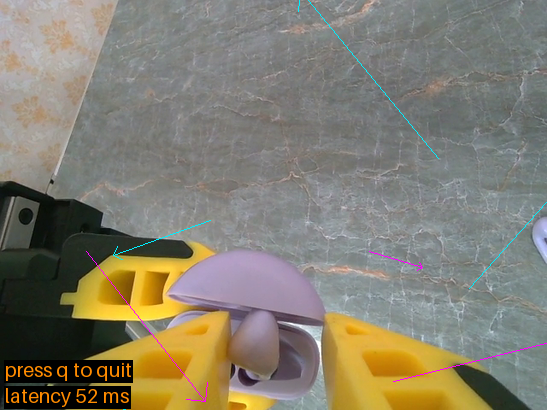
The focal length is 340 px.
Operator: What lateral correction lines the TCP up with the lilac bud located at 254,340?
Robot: 0.006 metres to the left
